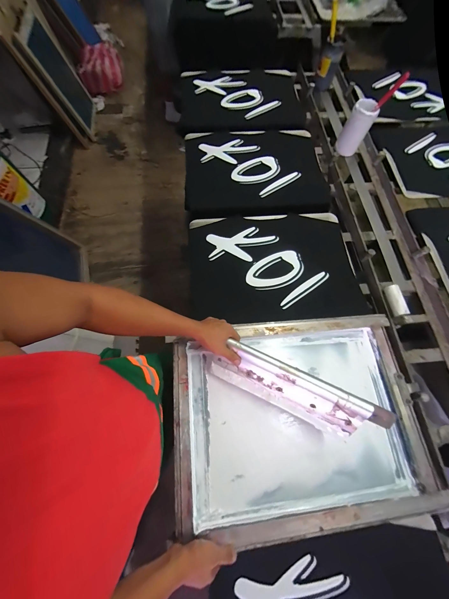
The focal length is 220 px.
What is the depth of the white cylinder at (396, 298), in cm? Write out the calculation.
Edges: (389, 284), (402, 316)
Real size ≈ 11.3 cm
Size in the image = √((402 − 389)² + (316 − 284)²) = 35 px
Depth = focal length × real size / size in the image = 220 × 11.3 / 35 = 71.0 cm
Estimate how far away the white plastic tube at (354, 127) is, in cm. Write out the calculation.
Edges: (372, 99), (340, 156)
Real size ≈ 26.9 cm
Size in the image = √((372 − 340)² + (156 − 99)²) = 65 px
Depth = focal length × real size / size in the image = 220 × 26.9 / 65 = 91.0 cm
